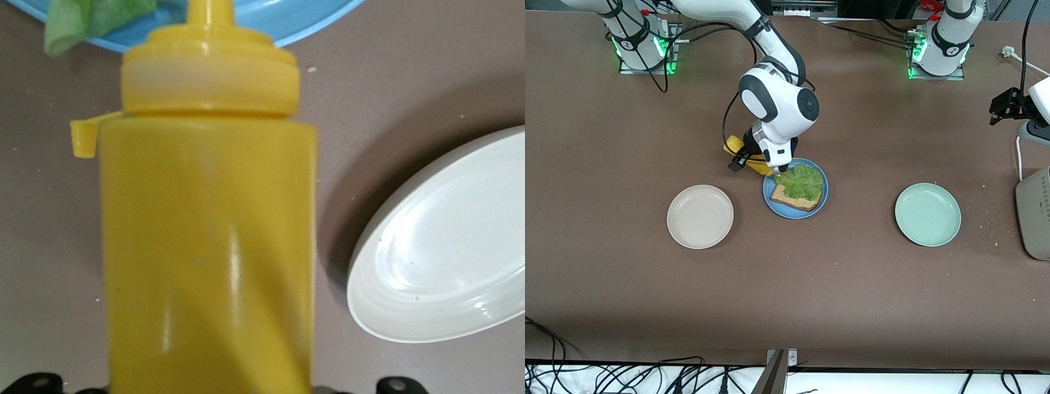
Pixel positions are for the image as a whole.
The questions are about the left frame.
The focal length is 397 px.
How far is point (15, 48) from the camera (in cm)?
16.0
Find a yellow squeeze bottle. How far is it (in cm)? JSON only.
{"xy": [205, 277], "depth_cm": 7.1}
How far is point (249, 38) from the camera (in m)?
0.075
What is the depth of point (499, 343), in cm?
41.5
